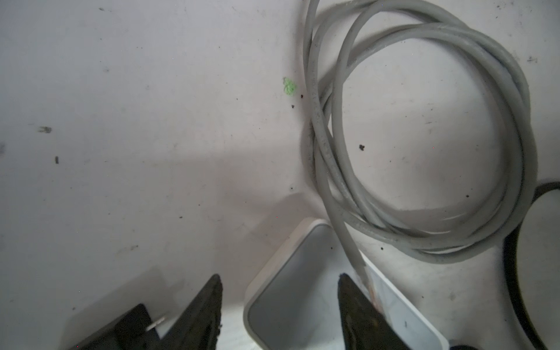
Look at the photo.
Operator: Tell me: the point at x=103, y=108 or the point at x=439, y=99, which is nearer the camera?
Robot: the point at x=103, y=108
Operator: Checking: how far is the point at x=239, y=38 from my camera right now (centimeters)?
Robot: 14.7 centimeters
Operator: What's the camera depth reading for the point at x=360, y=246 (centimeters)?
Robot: 13.4 centimeters
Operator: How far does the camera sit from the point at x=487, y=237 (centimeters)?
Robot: 13.7 centimeters
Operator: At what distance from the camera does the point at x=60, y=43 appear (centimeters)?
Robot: 13.1 centimeters
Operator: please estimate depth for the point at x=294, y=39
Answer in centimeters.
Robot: 15.3 centimeters
